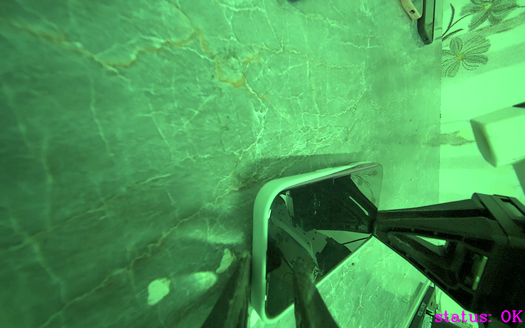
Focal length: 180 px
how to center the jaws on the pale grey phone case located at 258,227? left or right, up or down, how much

Left 0.4 centimetres and up 1.8 centimetres

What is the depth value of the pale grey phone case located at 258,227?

9.4 centimetres

